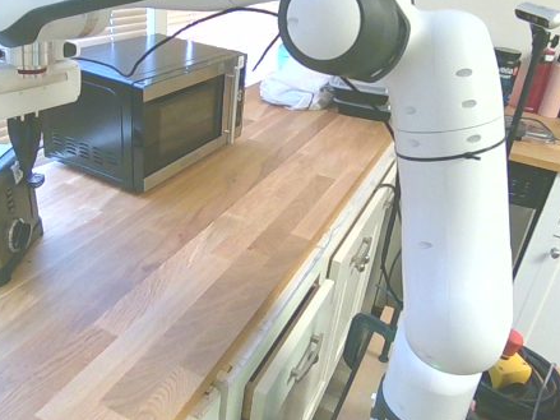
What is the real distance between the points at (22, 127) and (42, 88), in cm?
6.6
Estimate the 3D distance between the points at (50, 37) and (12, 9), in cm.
6.9
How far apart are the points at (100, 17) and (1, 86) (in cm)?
17.7
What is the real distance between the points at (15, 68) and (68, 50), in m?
0.087
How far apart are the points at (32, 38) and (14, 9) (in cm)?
4.7
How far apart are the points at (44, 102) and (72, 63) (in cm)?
7.6
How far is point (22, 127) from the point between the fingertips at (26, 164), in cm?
7.3
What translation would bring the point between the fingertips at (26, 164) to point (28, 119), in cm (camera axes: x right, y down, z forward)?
2.3, -6.8, -3.9
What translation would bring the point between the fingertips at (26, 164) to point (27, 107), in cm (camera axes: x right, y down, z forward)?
2.9, -8.3, -5.7
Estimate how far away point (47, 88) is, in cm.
78.3
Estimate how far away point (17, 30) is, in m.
0.575
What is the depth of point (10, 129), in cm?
77.6
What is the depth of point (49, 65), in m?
0.768
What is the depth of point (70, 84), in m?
0.823
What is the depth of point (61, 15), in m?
0.561
